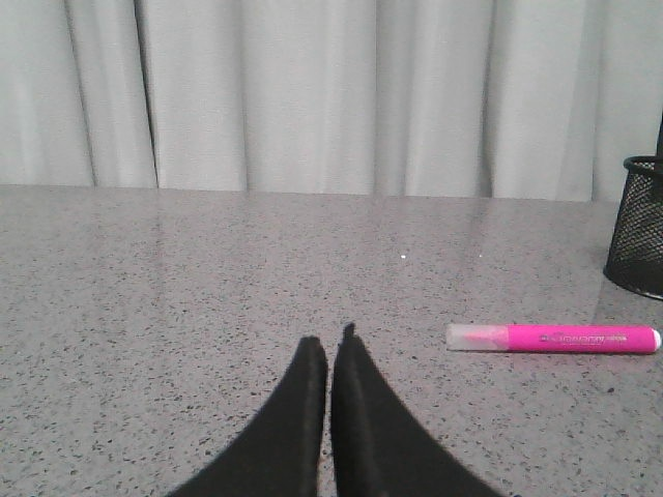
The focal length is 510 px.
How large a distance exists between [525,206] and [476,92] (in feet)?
0.496

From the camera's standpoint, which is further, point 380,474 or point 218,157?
point 218,157

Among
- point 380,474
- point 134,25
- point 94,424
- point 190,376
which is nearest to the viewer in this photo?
point 380,474

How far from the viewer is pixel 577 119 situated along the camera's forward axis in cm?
62.8

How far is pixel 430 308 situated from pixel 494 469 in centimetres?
14.7

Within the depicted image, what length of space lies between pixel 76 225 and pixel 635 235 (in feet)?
1.615

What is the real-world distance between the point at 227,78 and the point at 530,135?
37.2cm

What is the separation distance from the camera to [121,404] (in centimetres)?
25.7

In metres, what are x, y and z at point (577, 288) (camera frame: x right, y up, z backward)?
(0.194, -0.048, -0.407)

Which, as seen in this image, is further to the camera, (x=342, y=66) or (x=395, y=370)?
(x=342, y=66)

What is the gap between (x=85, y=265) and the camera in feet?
1.350

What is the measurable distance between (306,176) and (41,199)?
29.9 centimetres

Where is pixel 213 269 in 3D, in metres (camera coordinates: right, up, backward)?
(-0.095, -0.034, -0.410)

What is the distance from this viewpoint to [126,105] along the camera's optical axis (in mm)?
578

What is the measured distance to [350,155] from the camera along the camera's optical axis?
618 mm

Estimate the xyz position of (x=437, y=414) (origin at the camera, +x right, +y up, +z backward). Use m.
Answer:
(0.053, -0.094, -0.258)

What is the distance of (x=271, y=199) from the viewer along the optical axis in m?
0.603

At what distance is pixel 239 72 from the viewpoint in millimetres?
593

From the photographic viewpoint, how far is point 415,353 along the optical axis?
1.009ft

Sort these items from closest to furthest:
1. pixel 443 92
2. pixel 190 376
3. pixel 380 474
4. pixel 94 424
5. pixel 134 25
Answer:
1. pixel 380 474
2. pixel 94 424
3. pixel 190 376
4. pixel 134 25
5. pixel 443 92

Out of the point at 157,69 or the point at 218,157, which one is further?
the point at 218,157

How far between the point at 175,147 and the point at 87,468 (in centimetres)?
43.7

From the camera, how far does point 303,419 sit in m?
0.078
